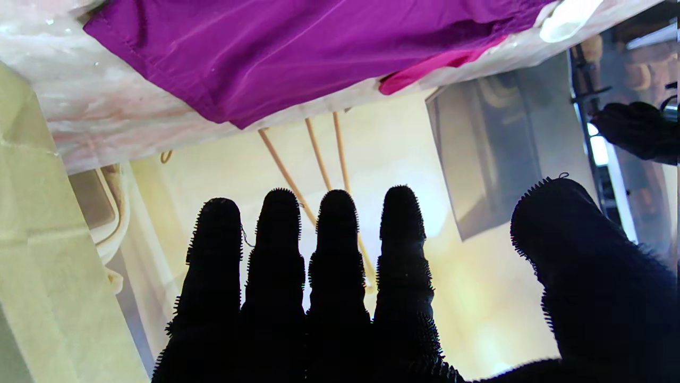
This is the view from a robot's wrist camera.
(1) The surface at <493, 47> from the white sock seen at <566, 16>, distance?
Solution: 10.8 centimetres
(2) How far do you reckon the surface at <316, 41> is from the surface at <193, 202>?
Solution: 36.9 centimetres
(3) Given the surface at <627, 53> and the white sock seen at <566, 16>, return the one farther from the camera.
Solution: the surface at <627, 53>
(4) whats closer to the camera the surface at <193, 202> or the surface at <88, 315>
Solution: the surface at <88, 315>
